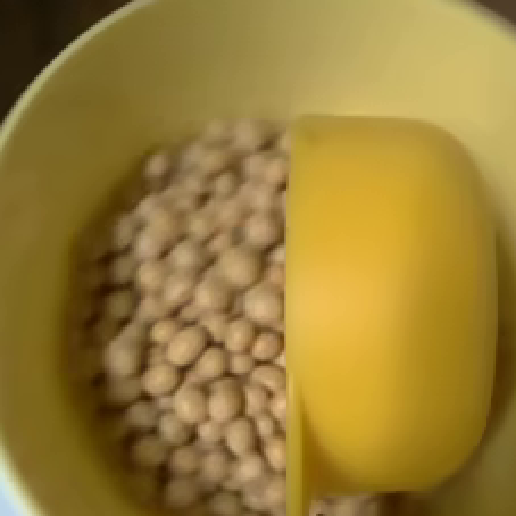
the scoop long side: 0.059 m.
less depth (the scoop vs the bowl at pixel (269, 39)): The scoop.
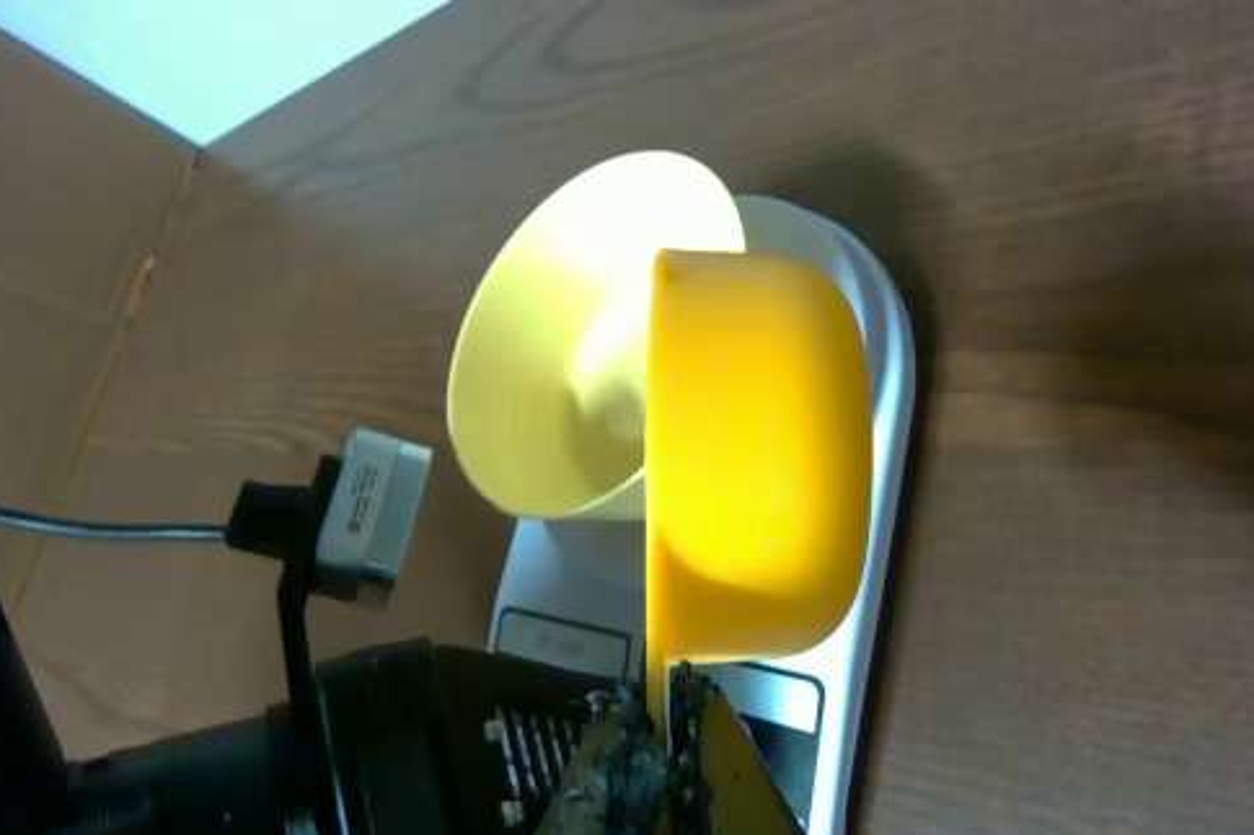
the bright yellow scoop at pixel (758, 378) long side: 0.052 m.
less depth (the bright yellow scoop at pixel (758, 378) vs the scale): The bright yellow scoop.
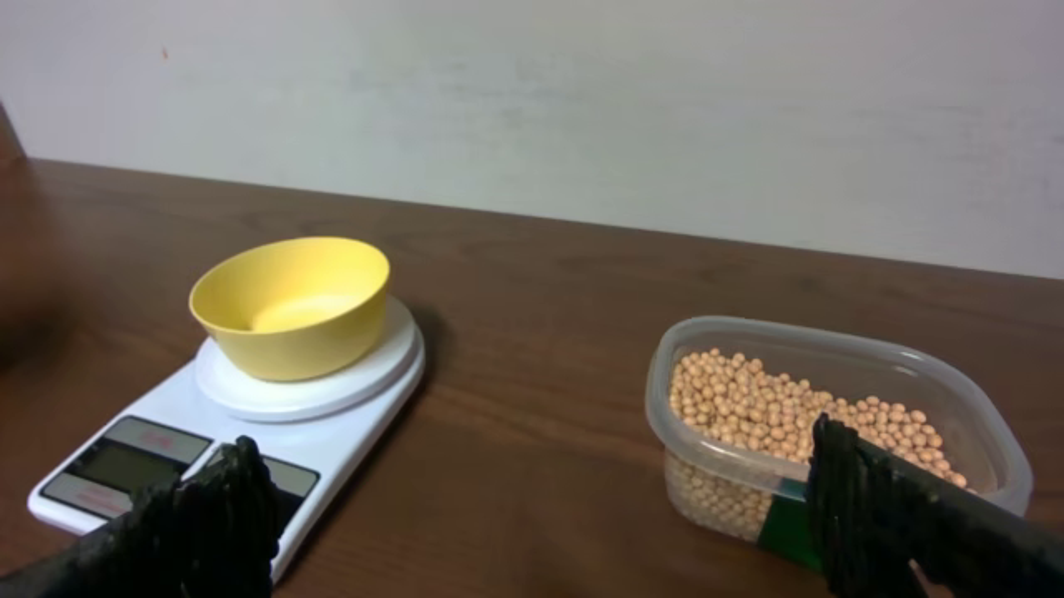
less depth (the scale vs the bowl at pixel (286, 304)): The scale.
